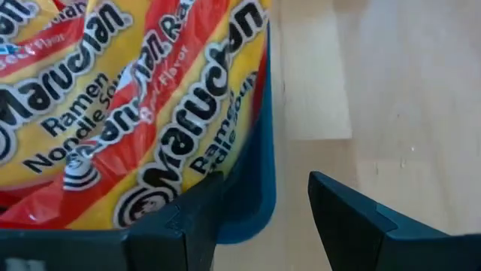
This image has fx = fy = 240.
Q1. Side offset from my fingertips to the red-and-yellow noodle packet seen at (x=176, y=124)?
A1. 3.3cm left.

